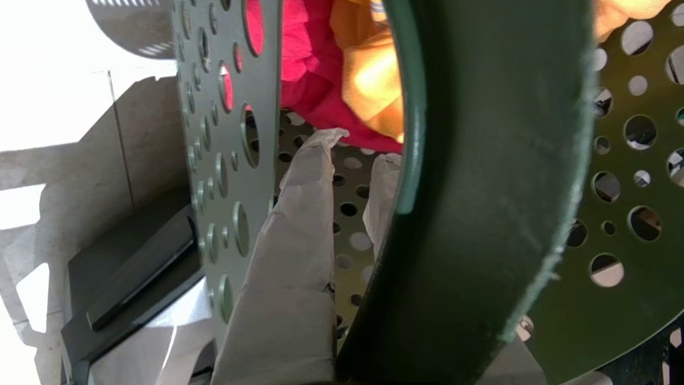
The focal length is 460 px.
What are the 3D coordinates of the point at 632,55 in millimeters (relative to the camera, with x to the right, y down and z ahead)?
(132, -63, 213)

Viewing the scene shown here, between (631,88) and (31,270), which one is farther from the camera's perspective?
(31,270)

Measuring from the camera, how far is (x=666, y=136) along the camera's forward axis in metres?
0.205

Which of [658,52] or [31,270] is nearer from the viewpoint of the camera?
[658,52]

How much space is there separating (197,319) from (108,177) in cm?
27.6

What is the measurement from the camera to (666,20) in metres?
0.201

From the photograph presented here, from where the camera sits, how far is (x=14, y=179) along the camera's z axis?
1.600 feet

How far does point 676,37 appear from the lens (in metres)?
0.200

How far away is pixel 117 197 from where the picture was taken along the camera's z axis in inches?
22.17

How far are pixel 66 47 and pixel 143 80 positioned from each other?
8.7cm

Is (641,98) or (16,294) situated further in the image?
(16,294)

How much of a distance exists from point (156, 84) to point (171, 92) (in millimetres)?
20

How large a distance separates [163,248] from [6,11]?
290 mm

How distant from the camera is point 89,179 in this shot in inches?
21.02

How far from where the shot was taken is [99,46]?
474 millimetres

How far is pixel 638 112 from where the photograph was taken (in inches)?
8.38

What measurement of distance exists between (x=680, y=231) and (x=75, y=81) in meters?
0.537

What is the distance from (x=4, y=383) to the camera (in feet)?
2.008

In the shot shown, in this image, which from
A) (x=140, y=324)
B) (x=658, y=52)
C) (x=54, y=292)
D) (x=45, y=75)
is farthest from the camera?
(x=54, y=292)

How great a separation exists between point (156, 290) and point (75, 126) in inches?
10.27

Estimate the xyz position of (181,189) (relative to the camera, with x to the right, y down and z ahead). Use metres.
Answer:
(-0.221, -0.005, 0.603)

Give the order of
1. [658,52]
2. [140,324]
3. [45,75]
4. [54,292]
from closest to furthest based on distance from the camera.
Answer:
1. [658,52]
2. [140,324]
3. [45,75]
4. [54,292]

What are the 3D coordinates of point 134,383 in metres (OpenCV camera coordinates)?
(-0.180, 0.165, 0.377)
